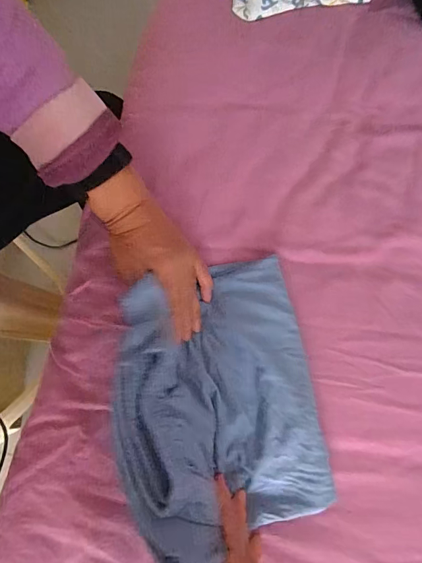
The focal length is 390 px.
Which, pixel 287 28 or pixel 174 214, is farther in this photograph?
pixel 287 28

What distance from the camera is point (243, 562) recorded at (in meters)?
0.329

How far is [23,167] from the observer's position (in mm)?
417

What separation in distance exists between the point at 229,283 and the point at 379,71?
367 millimetres

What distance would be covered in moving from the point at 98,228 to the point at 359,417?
0.352 m

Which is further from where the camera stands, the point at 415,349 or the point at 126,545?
the point at 415,349

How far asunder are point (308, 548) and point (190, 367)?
196 millimetres

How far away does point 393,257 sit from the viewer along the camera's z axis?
0.456 metres

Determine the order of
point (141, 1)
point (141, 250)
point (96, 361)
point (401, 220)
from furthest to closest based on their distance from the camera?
point (141, 1) > point (401, 220) > point (96, 361) > point (141, 250)

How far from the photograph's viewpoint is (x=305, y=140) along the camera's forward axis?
0.476 m

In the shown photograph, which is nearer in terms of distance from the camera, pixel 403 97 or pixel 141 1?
pixel 403 97

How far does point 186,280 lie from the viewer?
0.402 m

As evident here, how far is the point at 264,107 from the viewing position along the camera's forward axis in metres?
0.477

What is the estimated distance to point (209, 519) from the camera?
0.340 metres

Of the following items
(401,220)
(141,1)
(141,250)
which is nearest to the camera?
(141,250)

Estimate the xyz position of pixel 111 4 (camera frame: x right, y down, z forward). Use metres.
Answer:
(-0.368, -1.017, 1.292)

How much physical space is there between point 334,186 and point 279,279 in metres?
0.145

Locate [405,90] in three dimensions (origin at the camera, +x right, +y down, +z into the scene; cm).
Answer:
(26.6, -26.2, 50.6)

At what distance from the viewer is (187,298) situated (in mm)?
406

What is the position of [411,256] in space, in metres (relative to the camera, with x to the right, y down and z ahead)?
(0.235, -0.032, 0.459)

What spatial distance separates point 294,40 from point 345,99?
111 millimetres

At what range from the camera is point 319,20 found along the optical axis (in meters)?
0.502

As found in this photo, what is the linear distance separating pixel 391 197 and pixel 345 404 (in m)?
0.250
